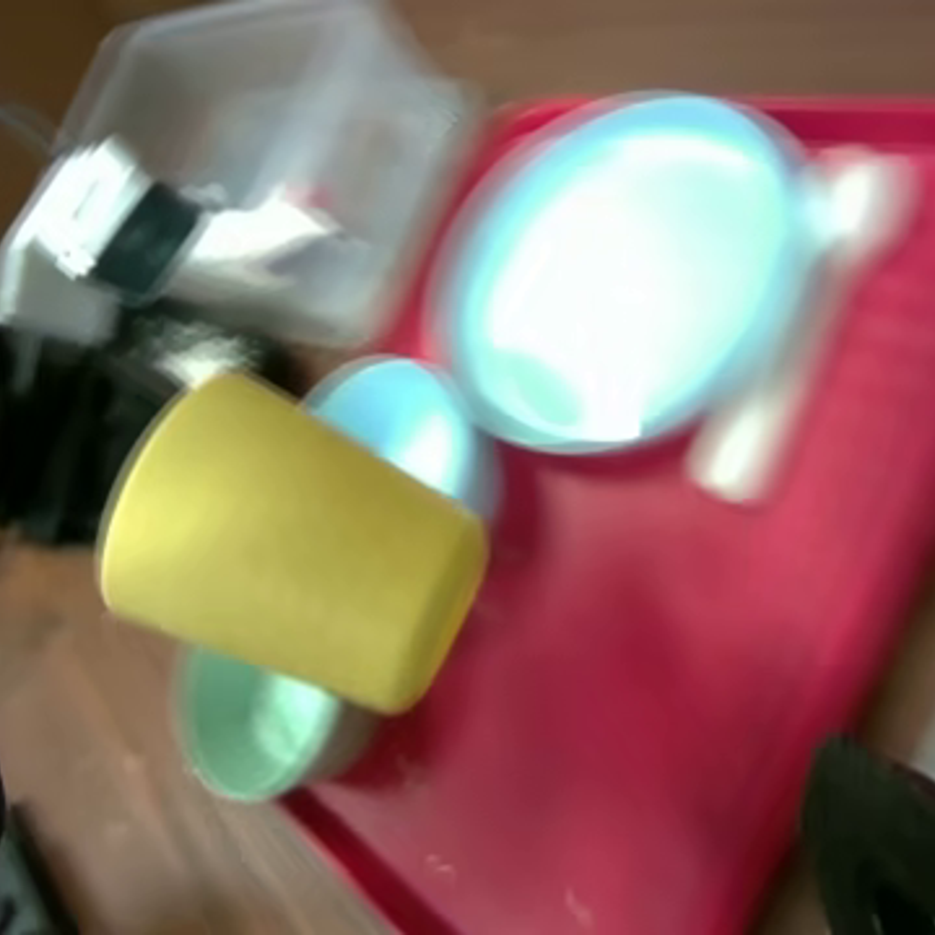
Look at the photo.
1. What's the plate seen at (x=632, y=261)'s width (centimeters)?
Just about 18.7 centimeters.
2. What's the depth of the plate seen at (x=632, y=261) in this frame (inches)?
16.2 inches.
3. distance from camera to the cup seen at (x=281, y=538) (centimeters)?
I'd say 20.9 centimeters.
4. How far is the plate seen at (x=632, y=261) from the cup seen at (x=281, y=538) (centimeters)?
I get 27.3 centimeters.
